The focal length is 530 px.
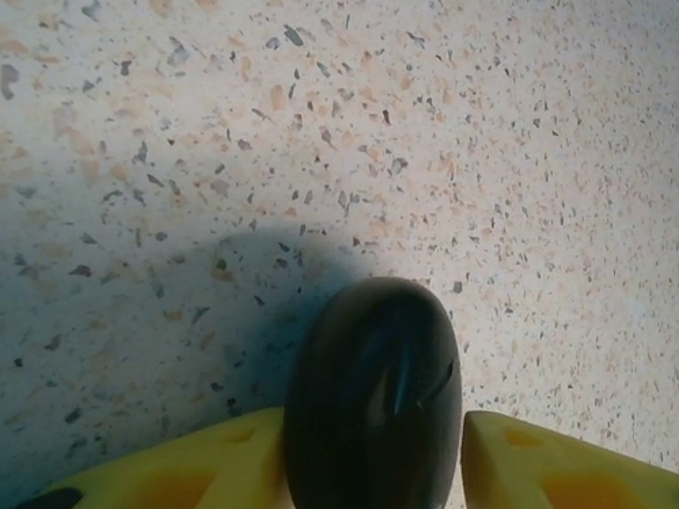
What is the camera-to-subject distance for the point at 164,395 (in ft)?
0.29

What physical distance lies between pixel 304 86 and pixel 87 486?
0.268 feet

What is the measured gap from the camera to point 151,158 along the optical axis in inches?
3.55

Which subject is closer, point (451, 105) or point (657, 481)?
point (657, 481)

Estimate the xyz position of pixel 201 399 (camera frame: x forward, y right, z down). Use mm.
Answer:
(93, -24, 25)

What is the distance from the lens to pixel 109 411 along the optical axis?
8.4 centimetres

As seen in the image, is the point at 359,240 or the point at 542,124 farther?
the point at 542,124

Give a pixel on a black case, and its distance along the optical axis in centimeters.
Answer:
(374, 380), 7.7 centimeters

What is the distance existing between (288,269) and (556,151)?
0.388ft

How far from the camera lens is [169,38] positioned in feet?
0.31

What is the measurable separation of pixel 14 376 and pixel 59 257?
18 millimetres

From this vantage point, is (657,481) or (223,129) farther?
(223,129)

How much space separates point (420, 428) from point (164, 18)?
0.08 metres

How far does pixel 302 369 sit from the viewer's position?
8.2 cm

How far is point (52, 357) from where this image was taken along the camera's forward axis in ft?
0.26

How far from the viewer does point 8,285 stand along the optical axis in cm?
7.6

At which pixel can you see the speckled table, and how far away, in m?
[547,190], 0.173 m

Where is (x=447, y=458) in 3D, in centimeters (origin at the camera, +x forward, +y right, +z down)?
(8.8, 1.8, 3.4)

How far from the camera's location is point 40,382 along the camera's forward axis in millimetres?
78
